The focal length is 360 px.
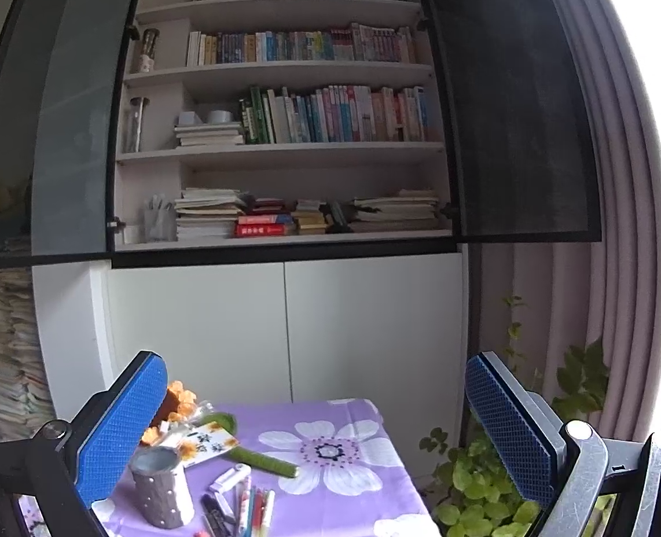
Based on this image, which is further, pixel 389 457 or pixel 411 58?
pixel 411 58

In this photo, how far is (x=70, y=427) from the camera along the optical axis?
65mm

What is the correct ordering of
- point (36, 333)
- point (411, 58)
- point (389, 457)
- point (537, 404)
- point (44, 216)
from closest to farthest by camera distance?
1. point (537, 404)
2. point (389, 457)
3. point (44, 216)
4. point (36, 333)
5. point (411, 58)

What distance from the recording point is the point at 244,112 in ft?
3.441

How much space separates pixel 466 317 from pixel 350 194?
59.7 centimetres

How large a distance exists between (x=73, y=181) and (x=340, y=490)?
2.909 ft

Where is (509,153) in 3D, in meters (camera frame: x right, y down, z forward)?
(0.440, -0.275, 0.764)

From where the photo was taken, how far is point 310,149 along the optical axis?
99.4cm

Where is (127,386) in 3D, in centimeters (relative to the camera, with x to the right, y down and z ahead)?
(-5.8, 3.5, 8.7)

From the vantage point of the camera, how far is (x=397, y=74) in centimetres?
104.6

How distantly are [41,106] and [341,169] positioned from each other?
100.1 cm

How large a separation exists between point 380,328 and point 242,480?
61.2 cm

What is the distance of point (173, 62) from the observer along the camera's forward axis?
3.093 feet

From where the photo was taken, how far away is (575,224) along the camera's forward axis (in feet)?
1.901

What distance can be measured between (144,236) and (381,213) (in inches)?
28.60

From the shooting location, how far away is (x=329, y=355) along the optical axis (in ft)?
3.202

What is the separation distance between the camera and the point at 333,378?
983 mm

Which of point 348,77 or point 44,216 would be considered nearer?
point 44,216

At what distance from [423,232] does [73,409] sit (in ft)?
3.921

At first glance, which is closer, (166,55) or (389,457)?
(389,457)

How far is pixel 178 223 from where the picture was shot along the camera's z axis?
95.8cm

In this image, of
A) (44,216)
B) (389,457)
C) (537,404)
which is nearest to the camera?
(537,404)

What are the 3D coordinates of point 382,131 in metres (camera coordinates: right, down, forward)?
(0.176, -0.453, 1.114)
